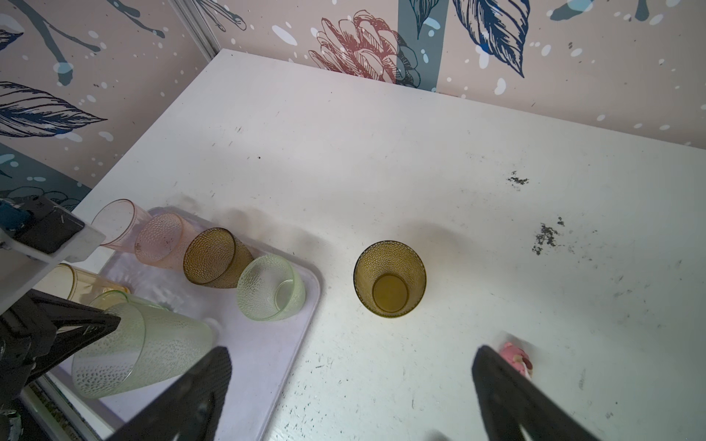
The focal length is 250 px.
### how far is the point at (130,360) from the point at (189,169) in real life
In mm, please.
372

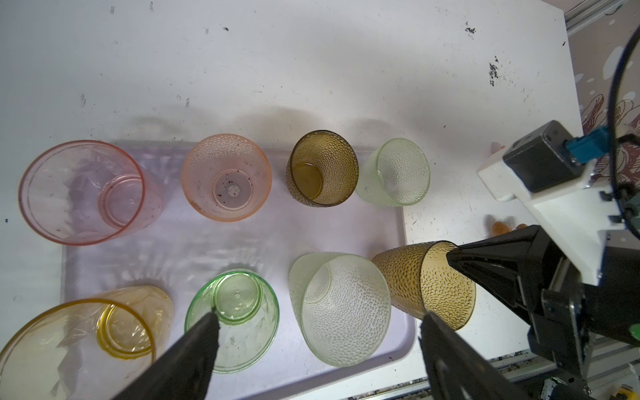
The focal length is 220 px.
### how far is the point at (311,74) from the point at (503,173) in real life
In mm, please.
264

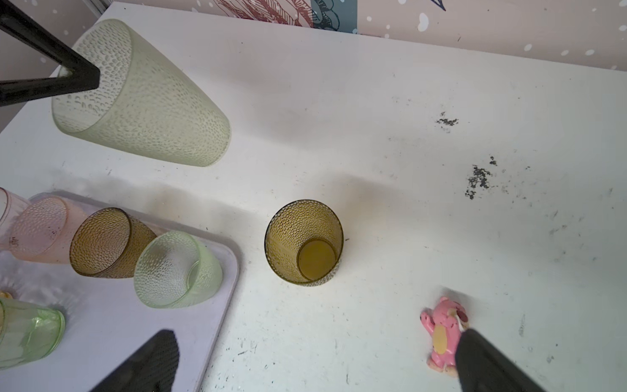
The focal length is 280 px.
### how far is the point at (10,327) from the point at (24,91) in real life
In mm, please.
279

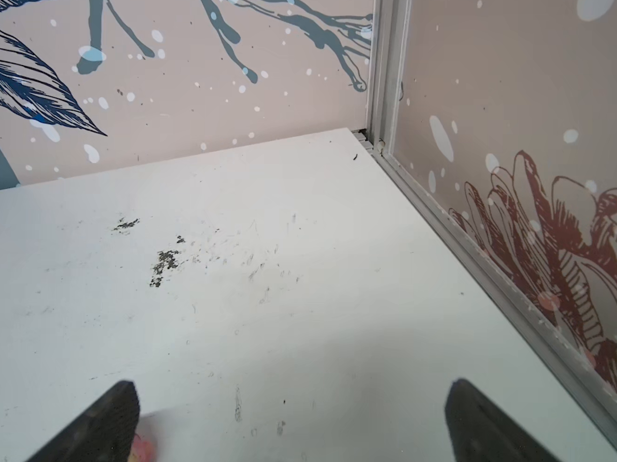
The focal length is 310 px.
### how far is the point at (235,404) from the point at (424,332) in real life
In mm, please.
152

